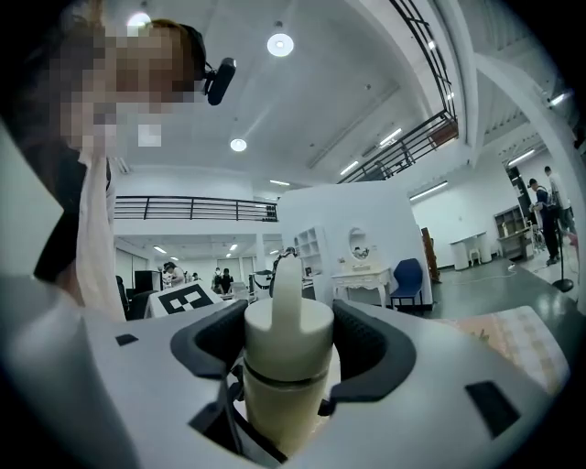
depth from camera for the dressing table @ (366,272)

1983 millimeters.

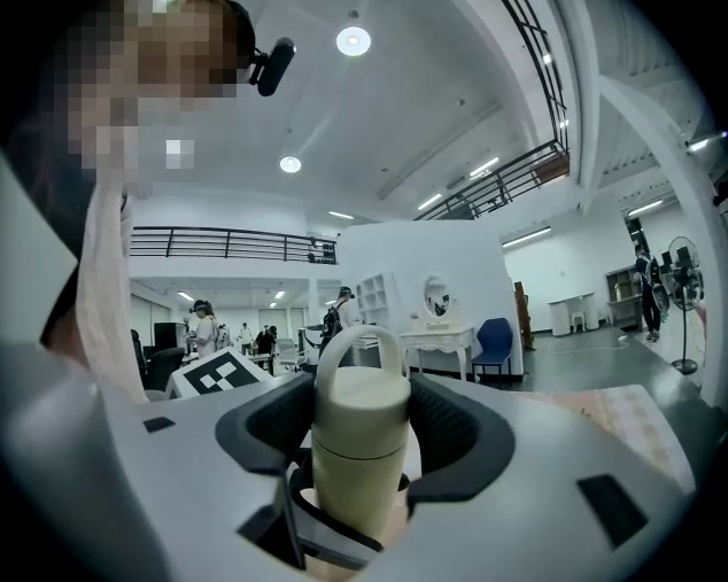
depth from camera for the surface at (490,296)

1897 millimeters.

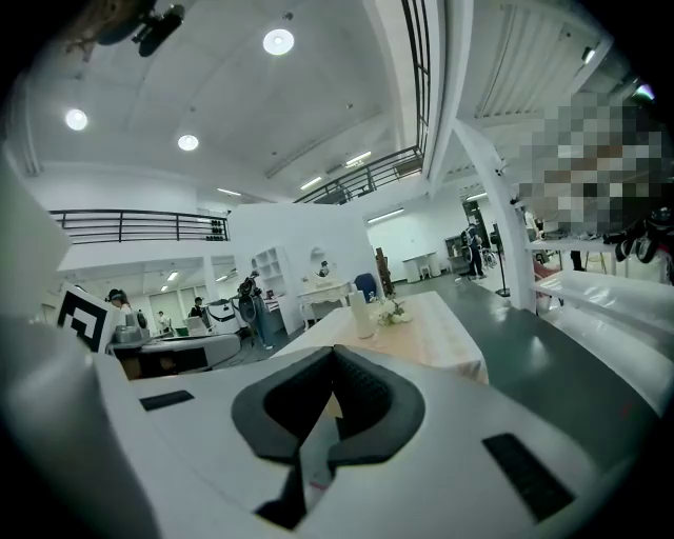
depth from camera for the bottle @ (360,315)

578 millimeters.

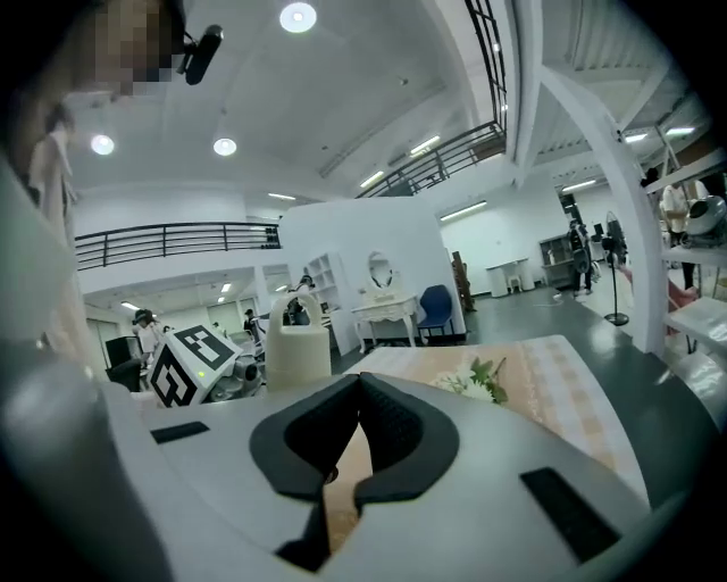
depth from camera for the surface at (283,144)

4061 millimeters.

